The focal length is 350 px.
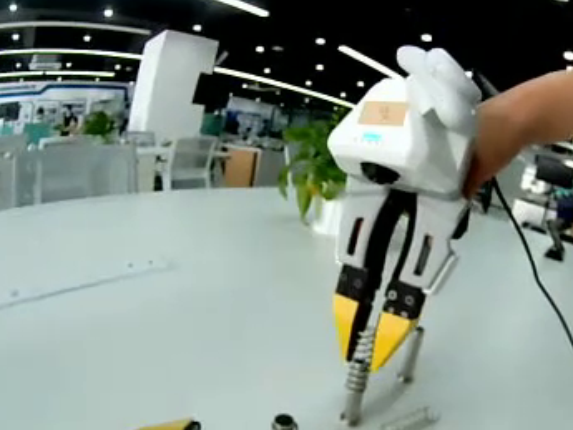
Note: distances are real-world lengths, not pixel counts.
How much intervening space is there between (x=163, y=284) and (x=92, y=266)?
0.471ft

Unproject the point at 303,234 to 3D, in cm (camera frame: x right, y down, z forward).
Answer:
(3.7, 4.4, 77.8)

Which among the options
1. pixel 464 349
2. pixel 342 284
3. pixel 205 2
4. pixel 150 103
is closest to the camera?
pixel 342 284

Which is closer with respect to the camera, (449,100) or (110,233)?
(449,100)

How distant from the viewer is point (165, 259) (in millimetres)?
550

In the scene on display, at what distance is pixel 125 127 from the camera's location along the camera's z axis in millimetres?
5859

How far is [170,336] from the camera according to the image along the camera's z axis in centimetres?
34.4

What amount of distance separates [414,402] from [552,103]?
0.276 meters

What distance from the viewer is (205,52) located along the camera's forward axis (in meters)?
5.700

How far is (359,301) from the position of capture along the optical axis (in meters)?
0.226

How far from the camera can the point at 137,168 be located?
1.120 meters

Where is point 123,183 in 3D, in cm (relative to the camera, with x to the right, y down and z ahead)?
(-54.2, -12.1, 107.2)

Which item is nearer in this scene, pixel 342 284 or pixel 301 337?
pixel 342 284

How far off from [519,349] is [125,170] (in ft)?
3.781

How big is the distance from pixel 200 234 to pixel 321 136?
338 mm

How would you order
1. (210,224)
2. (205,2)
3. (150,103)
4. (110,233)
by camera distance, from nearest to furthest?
(110,233) → (210,224) → (205,2) → (150,103)

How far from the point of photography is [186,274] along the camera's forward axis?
50.1cm

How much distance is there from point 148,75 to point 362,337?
20.635 feet

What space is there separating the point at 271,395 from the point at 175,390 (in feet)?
0.277

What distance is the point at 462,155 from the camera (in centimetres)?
17.1

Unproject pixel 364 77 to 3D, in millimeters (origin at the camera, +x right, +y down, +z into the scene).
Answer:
(1273, -2578, 6081)

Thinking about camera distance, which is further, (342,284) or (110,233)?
(110,233)

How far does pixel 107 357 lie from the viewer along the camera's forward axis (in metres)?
0.291
